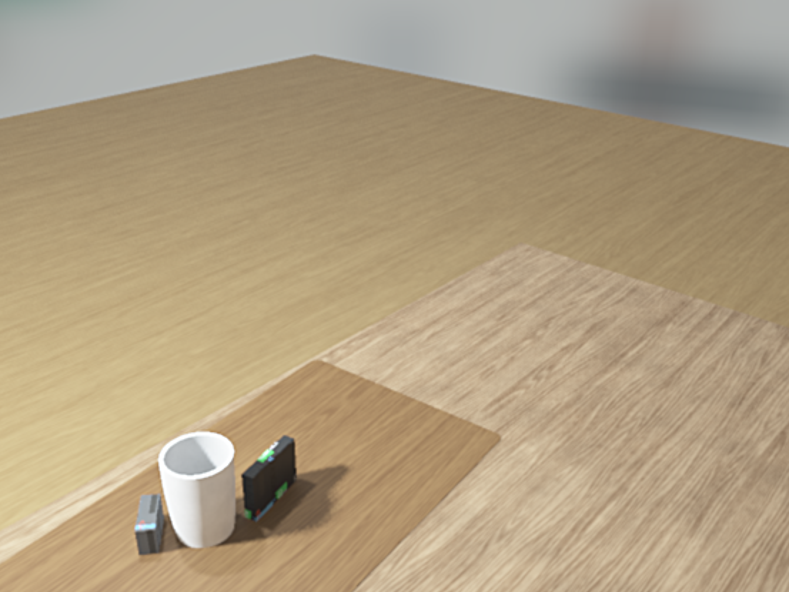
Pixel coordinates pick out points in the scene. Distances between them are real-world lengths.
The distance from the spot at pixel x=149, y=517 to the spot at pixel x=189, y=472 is 2.6 inches.
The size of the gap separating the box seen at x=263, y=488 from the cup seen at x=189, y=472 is 0.3 inches.
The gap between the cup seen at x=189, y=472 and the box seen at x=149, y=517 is 0.5 inches.
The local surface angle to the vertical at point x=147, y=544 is 0 deg.
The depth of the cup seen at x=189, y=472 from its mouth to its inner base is 4.0 inches.
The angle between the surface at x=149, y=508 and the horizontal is 1 deg.
